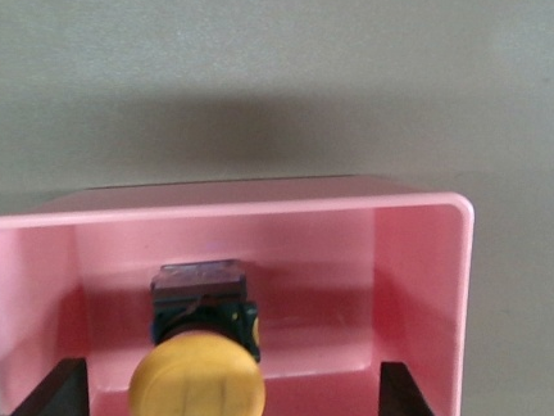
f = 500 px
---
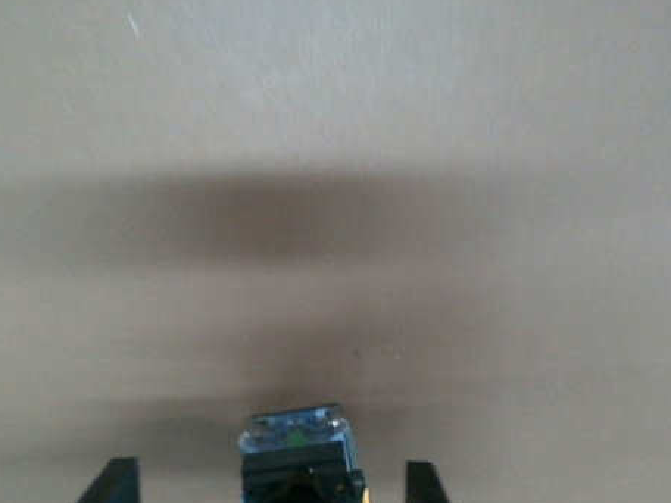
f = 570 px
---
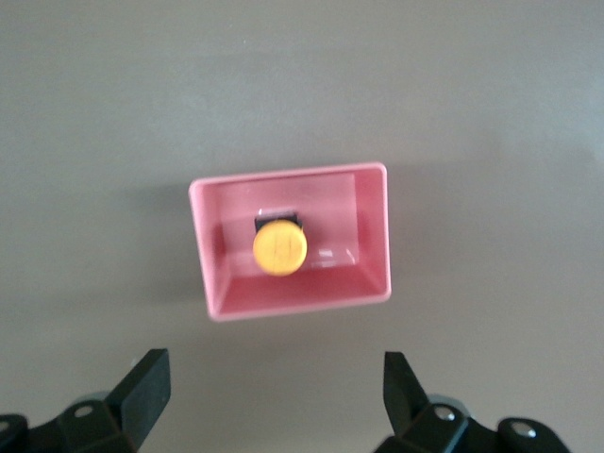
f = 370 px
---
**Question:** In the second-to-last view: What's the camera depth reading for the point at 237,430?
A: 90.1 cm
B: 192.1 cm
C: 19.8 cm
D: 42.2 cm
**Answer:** C

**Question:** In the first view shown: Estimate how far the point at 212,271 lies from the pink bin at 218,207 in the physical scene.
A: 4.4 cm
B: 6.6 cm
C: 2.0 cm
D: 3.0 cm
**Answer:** B

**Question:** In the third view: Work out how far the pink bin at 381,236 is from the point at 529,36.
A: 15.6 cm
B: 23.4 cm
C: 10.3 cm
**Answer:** B

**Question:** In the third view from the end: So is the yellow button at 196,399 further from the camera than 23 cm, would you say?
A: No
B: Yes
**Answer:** A

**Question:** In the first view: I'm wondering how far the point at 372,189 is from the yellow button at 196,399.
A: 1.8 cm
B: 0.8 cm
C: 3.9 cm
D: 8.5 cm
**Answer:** D

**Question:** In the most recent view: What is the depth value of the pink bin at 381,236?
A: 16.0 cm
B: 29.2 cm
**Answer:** B

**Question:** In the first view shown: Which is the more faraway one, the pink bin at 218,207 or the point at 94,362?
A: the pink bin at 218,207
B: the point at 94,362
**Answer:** B

